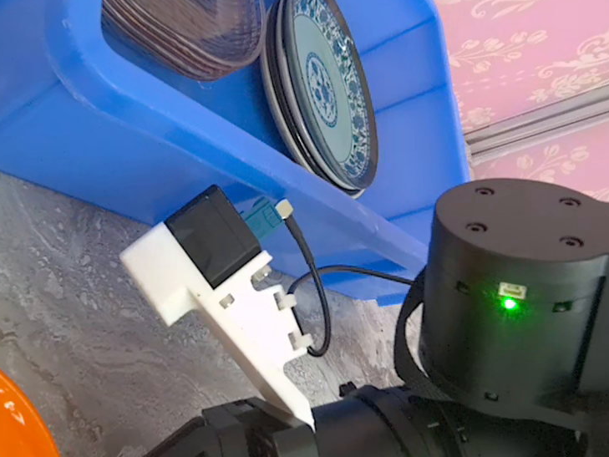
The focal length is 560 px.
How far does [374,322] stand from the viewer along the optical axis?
19.35 inches

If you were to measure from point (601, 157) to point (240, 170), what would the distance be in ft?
2.64

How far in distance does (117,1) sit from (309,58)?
20.1 centimetres

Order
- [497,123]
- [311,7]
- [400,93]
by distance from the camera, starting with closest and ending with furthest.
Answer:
[311,7], [400,93], [497,123]

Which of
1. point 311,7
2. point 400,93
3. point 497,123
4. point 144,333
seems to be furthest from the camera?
point 497,123

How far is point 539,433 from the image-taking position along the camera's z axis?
215 millimetres

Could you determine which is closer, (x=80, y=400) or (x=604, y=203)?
(x=604, y=203)

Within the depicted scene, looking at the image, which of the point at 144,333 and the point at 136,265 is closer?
the point at 136,265

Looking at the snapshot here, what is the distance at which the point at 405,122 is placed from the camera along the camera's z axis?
49.7 cm

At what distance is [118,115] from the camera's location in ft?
0.54

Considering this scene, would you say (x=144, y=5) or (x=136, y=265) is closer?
(x=136, y=265)

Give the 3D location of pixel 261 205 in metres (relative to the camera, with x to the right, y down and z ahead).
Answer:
(-0.019, -0.009, 0.226)

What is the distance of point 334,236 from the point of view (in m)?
0.29

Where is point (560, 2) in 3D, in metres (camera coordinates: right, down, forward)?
(0.299, -0.249, 0.714)

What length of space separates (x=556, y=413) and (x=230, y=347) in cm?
11.2

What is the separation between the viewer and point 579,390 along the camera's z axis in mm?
193

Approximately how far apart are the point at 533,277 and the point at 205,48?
21.6 cm

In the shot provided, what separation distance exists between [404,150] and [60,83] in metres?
0.36

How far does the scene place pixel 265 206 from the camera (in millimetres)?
226

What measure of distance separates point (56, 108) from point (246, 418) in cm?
12.0

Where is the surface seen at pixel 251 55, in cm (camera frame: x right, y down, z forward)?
(-3.3, -9.3, 32.7)

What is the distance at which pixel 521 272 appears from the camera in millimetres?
173

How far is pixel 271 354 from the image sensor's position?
0.21m
